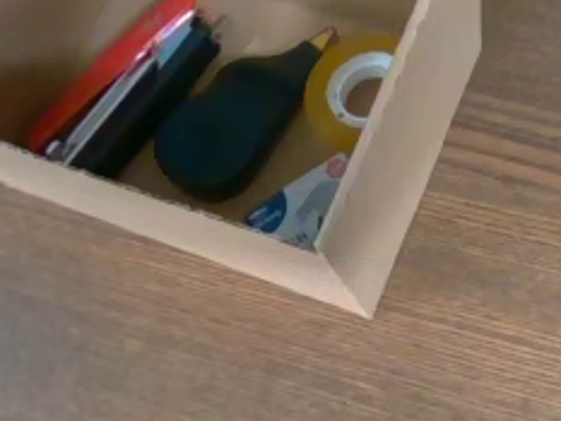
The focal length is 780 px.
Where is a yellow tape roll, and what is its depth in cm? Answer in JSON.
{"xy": [355, 61], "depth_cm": 34.0}
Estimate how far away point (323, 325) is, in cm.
33.8
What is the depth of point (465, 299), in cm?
33.1
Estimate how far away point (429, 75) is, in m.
0.283
